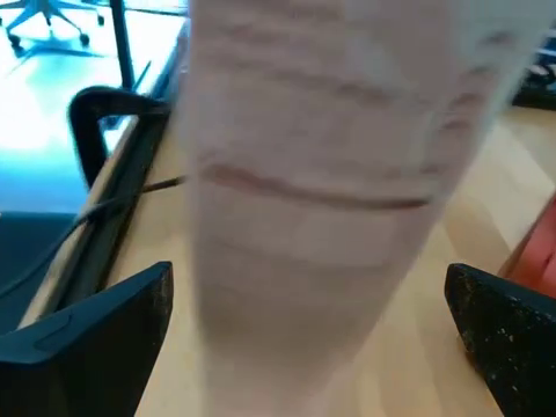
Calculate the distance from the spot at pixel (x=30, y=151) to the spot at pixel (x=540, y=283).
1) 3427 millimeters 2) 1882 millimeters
2) 1882 millimeters
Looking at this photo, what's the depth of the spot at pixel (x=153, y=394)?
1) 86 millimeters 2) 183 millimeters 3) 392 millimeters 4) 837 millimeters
2) 183 millimeters
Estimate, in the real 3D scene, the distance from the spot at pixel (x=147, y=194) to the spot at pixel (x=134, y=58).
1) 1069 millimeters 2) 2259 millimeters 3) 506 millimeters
2) 2259 millimeters
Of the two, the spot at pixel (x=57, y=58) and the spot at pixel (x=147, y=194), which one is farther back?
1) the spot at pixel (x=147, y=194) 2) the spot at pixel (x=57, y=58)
2) the spot at pixel (x=57, y=58)
